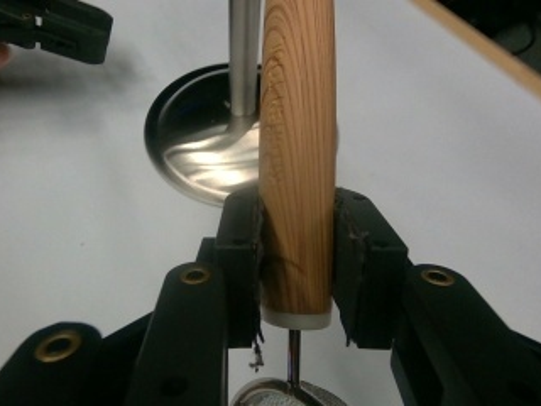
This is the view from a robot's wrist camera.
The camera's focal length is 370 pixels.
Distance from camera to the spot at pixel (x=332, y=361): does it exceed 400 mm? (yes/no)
No

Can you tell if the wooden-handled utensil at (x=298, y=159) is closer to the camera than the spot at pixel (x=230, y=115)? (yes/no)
Yes

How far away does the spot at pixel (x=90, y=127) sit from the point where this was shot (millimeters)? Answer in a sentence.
The depth is 273 mm.

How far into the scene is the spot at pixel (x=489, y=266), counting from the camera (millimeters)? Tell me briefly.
About 241 mm from the camera.

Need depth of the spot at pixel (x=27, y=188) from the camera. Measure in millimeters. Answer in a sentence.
The spot at pixel (x=27, y=188) sits about 241 mm away.

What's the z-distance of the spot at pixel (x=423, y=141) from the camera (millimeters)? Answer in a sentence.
The spot at pixel (x=423, y=141) sits about 294 mm away.

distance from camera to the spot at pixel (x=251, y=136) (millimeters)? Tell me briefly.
Roughly 268 mm.

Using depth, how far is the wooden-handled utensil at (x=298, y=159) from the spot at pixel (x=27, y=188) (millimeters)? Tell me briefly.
225 mm or so.

